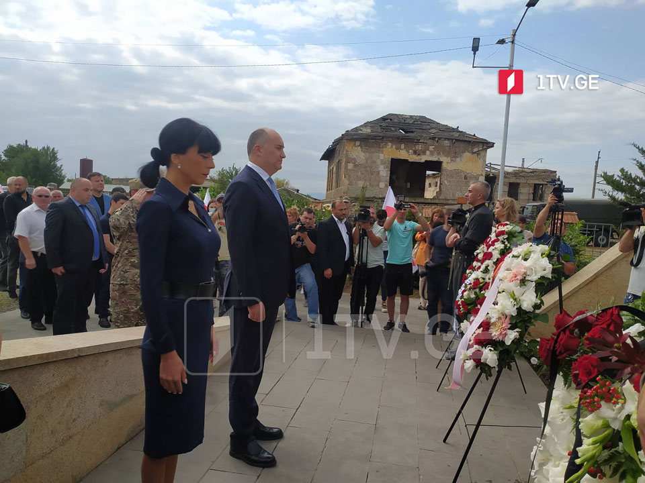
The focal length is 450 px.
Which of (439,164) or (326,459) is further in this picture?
(439,164)

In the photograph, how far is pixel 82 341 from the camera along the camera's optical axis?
8.64 ft

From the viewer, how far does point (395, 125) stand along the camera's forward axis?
936 inches

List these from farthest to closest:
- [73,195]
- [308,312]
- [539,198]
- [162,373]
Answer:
[539,198] → [308,312] → [73,195] → [162,373]

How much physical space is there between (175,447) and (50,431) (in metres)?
0.81

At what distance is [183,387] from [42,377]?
787mm

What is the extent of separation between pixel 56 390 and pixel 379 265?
17.0ft

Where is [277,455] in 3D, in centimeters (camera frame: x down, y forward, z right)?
(144, 304, -30)

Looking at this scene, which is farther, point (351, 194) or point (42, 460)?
point (351, 194)

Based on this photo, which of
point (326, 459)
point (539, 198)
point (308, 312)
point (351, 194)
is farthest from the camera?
point (539, 198)

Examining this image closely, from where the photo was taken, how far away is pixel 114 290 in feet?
13.8

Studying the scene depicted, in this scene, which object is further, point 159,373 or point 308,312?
point 308,312

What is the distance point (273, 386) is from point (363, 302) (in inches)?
131

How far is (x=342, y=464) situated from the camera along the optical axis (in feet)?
9.78

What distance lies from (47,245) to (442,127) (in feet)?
71.7

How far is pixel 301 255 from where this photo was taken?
7.00m

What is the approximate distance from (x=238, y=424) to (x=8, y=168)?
247 ft

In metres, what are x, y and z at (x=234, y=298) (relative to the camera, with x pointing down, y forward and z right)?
(0.36, 2.90, -0.56)

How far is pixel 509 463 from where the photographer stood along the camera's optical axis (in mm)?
3100

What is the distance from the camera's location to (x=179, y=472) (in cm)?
276

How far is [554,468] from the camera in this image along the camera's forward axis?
1770 mm

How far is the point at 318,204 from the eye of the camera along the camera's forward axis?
20.9 meters

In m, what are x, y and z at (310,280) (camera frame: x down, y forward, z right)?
(0.59, 6.89, -0.19)
